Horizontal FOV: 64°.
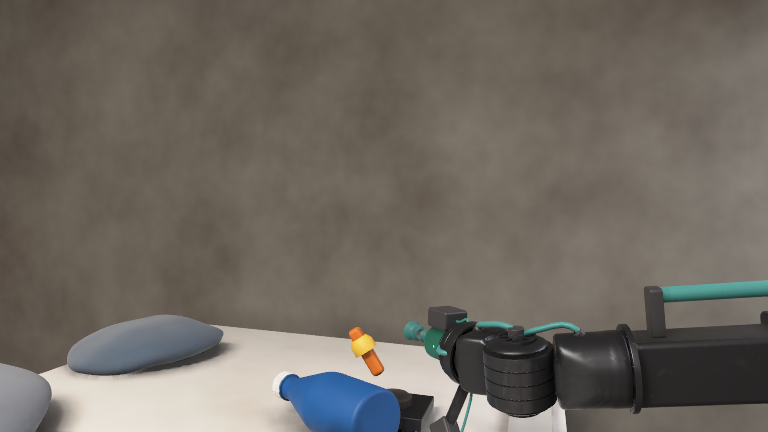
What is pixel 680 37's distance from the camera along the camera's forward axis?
120.5 centimetres

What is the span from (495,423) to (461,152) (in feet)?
2.037

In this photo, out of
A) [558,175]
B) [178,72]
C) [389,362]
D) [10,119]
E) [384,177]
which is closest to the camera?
[389,362]

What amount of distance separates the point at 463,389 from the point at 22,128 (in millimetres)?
1459

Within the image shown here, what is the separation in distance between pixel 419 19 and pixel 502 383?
957 mm

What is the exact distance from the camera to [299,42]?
1404 mm

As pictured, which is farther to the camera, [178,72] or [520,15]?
[178,72]

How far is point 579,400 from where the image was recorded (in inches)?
22.34

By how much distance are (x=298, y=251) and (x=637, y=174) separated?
29.52 inches

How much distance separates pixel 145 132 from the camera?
4.964 ft

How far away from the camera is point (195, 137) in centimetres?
147.9

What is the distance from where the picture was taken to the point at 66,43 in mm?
1562

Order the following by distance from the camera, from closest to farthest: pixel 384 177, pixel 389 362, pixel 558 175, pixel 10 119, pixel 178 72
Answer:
pixel 389 362, pixel 558 175, pixel 384 177, pixel 178 72, pixel 10 119

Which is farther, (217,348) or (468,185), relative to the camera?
(468,185)

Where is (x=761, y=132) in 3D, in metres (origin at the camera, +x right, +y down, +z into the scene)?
(0.722, -0.160, 1.175)

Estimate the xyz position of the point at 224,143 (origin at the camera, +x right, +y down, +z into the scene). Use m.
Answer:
(-0.379, -0.172, 1.460)

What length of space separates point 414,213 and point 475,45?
1.251ft

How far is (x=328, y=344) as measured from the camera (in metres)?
1.278

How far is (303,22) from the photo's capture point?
1400mm

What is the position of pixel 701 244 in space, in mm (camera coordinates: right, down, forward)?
(624, 56, 1207)

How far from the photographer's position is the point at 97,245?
1.558 metres

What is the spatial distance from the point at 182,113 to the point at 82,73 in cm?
30.5

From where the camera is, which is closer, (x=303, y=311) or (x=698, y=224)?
(x=698, y=224)
